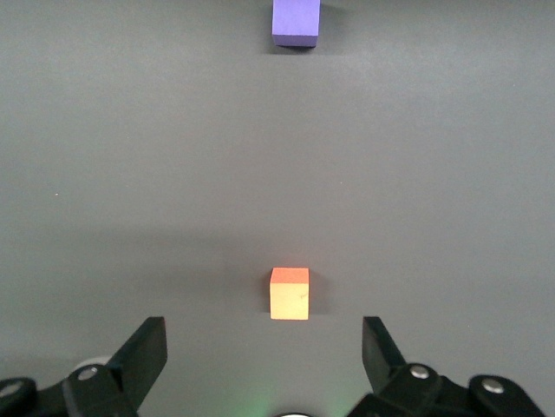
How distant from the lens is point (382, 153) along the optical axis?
52.6 centimetres

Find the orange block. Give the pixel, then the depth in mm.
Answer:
(290, 294), 528 mm

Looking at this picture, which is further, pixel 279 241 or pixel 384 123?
pixel 279 241

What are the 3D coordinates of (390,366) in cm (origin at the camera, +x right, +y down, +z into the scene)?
(3.7, 5.3, 11.3)

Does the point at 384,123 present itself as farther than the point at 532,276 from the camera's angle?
No

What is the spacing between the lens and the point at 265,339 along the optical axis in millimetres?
610

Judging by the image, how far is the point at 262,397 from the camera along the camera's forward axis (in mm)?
638

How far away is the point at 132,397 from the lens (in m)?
0.123

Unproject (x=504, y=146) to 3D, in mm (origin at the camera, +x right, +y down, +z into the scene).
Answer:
(345, -97, 511)

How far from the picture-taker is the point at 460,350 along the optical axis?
23.23 inches

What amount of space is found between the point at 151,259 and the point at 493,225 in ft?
1.897

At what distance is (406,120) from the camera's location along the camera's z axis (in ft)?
1.681

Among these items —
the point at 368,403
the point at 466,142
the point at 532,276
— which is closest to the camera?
the point at 368,403

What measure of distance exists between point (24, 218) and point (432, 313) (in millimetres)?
735

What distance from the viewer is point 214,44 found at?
50.6cm

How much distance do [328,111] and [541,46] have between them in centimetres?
31.4

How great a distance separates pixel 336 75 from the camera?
1.657 feet

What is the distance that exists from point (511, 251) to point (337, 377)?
37.1 cm
